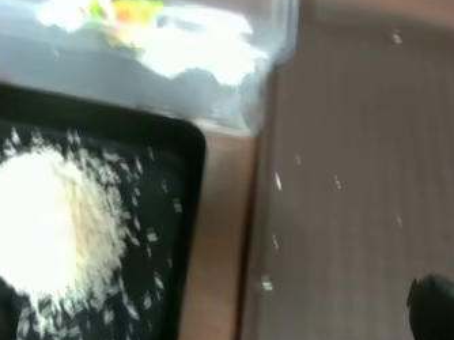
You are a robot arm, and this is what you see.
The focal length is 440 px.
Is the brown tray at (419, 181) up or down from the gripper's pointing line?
For pointing at the brown tray at (419, 181), the required vertical shift in the tool frame is down.
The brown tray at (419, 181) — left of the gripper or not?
no
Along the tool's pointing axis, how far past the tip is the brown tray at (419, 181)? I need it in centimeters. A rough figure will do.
Counting only the direction the gripper points, the brown tray at (419, 181) is ahead of the jaw tips by 26 cm.
